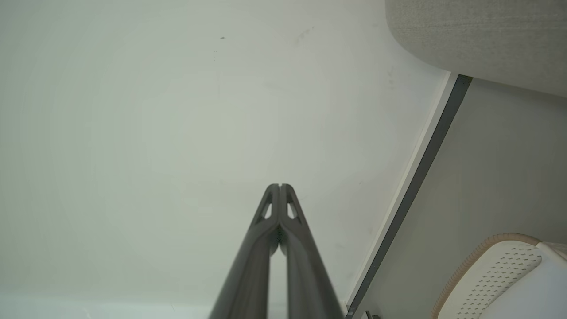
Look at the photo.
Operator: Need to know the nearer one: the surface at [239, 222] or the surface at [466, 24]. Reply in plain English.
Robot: Should be the surface at [466, 24].
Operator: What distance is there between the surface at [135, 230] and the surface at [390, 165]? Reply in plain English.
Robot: About 82.5 centimetres apart.
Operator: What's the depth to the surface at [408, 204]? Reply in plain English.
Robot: Around 70.9 centimetres.
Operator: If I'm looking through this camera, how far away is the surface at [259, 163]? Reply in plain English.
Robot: Roughly 60.0 centimetres from the viewpoint.
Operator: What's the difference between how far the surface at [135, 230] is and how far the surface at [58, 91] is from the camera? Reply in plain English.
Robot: Estimated 23.0 centimetres.
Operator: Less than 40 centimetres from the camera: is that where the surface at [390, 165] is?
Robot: no
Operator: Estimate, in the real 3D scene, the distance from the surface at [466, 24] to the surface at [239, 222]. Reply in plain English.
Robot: Around 67.1 centimetres, point to point.
